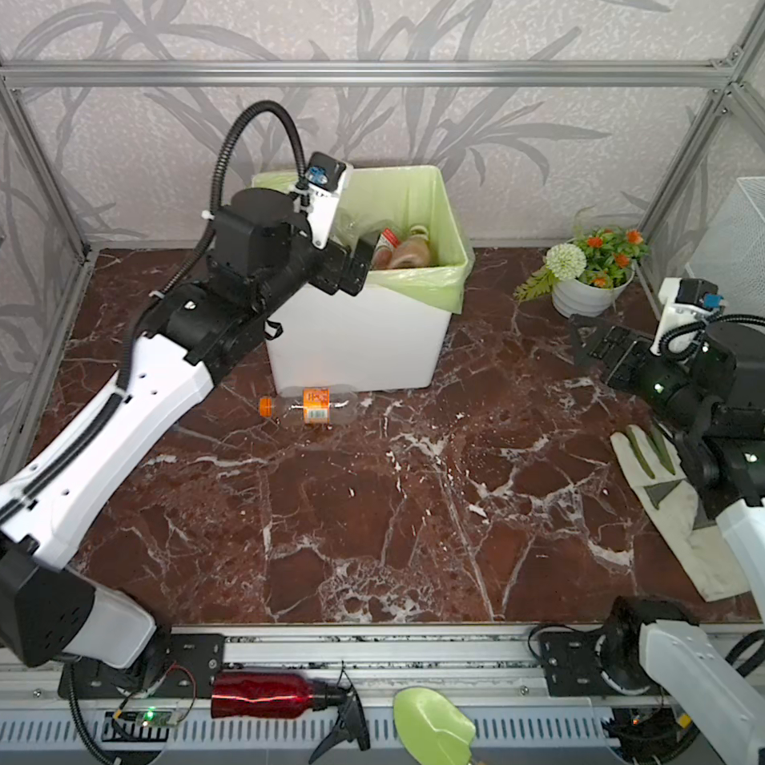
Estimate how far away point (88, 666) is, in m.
0.744
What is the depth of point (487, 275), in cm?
120.1
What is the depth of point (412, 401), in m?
1.011
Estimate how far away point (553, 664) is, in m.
0.746
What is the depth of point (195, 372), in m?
0.489
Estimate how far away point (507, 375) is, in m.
1.045
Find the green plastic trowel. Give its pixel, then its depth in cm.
(420, 714), 71.5 cm
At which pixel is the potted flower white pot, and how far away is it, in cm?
(569, 271), 100.2 cm
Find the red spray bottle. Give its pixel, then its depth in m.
(235, 694), 0.689 m
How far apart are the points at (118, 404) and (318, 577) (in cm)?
50.2
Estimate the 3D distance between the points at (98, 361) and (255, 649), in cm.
55.0
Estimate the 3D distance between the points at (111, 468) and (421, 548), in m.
0.548
